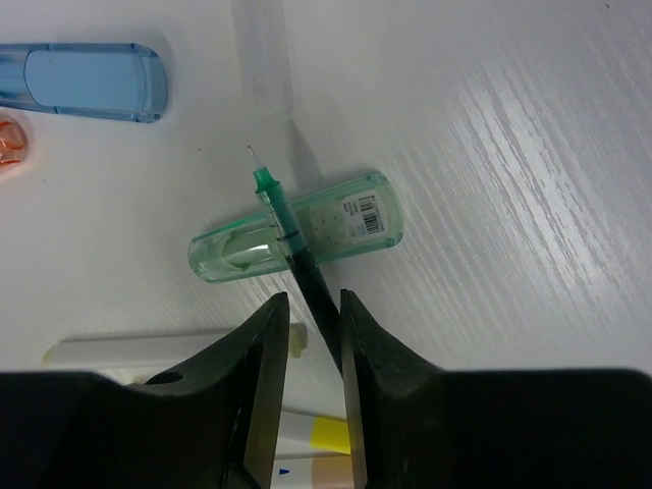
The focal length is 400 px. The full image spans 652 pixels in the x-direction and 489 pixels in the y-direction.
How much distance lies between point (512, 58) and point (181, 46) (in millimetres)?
117

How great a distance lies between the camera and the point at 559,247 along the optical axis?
146mm

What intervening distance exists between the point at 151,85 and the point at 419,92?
0.10 meters

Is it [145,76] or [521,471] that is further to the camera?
[145,76]

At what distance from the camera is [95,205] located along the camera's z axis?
171 millimetres

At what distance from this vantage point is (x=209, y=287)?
0.567 ft

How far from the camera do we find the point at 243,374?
0.258 ft

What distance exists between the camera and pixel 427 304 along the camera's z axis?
6.29 inches

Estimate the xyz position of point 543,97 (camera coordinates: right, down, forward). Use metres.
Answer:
(0.073, -0.051, 0.135)

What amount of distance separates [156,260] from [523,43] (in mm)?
162

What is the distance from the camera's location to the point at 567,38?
0.423 ft

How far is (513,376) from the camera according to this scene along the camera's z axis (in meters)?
0.03

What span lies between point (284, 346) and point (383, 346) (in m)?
0.05

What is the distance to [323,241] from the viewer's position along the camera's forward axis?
5.90 inches

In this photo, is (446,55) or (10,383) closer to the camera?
(10,383)

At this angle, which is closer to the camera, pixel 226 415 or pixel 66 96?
pixel 226 415

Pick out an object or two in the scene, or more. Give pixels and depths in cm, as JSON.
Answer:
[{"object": "short green marker", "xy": [351, 221], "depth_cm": 14.8}]

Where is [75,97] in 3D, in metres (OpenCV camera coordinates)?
(-0.094, -0.056, 0.148)
